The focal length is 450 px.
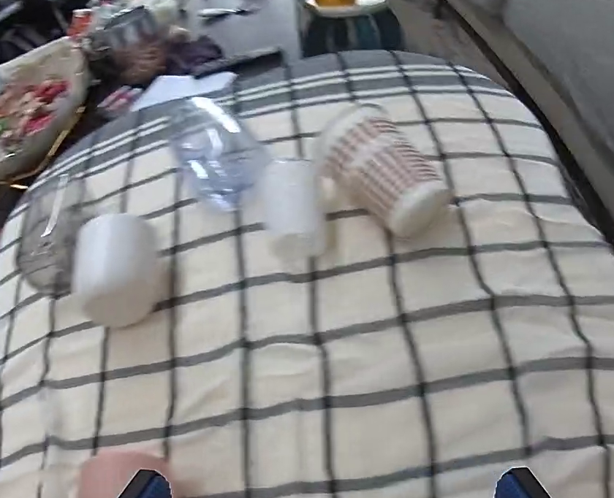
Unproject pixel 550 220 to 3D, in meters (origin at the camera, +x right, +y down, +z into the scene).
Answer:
(0.189, -0.030, 0.319)

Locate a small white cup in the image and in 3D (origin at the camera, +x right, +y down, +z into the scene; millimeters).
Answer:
(292,209), at (-11, -28, 318)

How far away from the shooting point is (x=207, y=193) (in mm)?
359

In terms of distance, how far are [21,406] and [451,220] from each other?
37.8cm

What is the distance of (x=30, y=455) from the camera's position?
0.275m

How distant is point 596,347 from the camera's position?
25.0 cm

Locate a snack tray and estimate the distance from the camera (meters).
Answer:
(18, 121), 0.641 meters

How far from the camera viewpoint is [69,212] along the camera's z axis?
35.5cm

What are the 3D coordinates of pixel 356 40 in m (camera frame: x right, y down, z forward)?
(0.146, -0.691, 1.357)

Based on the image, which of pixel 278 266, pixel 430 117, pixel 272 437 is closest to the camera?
pixel 272 437

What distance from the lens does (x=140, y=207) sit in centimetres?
41.5

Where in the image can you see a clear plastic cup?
(220, 156)

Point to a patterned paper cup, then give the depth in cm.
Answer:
[387, 174], 30.3 cm

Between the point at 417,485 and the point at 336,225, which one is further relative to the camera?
the point at 336,225

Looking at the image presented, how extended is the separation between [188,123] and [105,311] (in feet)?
0.589

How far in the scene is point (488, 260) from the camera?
0.308m

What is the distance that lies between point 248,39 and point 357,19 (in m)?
0.627

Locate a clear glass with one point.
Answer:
(44,234)

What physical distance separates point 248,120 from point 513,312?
325 mm

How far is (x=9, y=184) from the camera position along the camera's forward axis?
0.628 m

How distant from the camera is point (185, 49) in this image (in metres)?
0.815

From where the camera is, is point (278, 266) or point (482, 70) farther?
point (482, 70)
